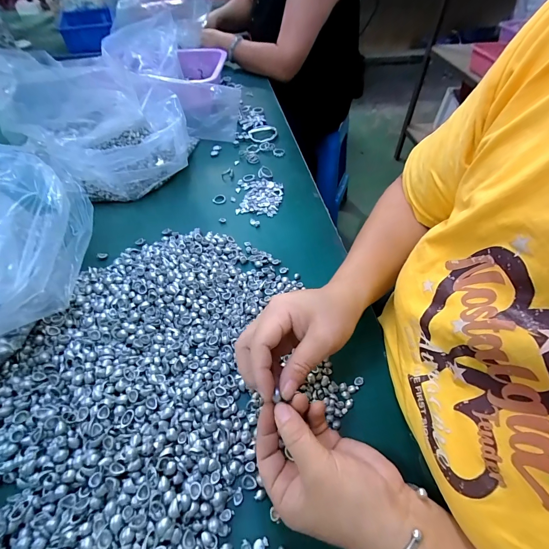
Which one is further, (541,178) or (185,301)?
(185,301)

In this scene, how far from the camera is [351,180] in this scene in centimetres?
162.4

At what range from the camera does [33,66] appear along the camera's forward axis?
50.2 cm

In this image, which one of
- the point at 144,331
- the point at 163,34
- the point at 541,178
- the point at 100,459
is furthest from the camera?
the point at 163,34

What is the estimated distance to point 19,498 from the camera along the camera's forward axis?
254 mm

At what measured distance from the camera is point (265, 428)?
0.232 m

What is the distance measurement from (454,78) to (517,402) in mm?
2548

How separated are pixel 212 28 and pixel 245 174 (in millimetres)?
544

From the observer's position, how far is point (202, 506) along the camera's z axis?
0.797 feet

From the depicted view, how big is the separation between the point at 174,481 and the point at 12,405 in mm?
185

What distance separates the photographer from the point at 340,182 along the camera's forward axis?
1.311m

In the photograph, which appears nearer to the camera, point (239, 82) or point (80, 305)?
point (80, 305)

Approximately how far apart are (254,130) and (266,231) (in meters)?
0.293

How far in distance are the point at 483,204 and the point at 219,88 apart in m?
0.510

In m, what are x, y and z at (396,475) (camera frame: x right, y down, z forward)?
(0.087, 0.142, 0.213)

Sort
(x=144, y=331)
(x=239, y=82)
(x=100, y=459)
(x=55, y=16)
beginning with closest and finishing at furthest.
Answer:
(x=100, y=459)
(x=144, y=331)
(x=239, y=82)
(x=55, y=16)

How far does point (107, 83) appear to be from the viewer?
1.703 feet

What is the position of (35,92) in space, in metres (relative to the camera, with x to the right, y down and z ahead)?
(-0.407, -0.311, 0.513)

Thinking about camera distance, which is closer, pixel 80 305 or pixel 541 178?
pixel 541 178

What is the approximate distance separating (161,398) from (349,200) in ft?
4.641

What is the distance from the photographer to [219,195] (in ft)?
1.678

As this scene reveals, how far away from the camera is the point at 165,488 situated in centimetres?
24.6

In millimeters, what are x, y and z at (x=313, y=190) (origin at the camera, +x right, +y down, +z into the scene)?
(67, -143, 515)
